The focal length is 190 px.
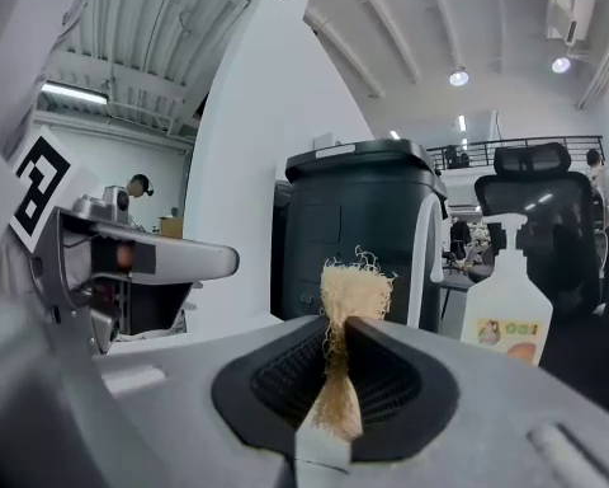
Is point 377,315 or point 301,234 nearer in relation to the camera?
point 377,315

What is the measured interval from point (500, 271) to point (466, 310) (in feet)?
0.195

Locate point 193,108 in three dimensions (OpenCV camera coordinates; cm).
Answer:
(-159.3, -175.0, 211.9)

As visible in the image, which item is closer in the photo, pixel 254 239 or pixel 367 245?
pixel 367 245

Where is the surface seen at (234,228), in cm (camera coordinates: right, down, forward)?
(-20.5, -4.3, 55.3)

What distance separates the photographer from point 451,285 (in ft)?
3.601

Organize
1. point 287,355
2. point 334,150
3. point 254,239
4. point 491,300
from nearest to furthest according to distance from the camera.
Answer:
point 287,355 → point 491,300 → point 334,150 → point 254,239

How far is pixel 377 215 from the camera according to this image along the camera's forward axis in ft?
1.614

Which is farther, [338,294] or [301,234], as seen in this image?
[301,234]

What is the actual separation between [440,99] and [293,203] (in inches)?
241.34

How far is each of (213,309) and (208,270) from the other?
0.461 metres

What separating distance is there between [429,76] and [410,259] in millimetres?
6581

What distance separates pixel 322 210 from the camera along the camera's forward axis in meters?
0.597

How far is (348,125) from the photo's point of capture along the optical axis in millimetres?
2331

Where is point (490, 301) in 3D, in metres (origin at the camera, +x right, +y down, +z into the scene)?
(0.187, 0.067, 0.139)

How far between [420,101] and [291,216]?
614.4cm

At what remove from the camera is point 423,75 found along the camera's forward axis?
141.80 inches

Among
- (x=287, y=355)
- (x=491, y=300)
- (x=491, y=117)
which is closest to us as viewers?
(x=287, y=355)

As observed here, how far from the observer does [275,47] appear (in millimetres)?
547

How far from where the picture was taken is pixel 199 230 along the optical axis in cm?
48.7

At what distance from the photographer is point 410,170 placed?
0.451 m

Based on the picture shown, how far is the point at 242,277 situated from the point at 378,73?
20.800 ft

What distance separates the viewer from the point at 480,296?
0.500ft
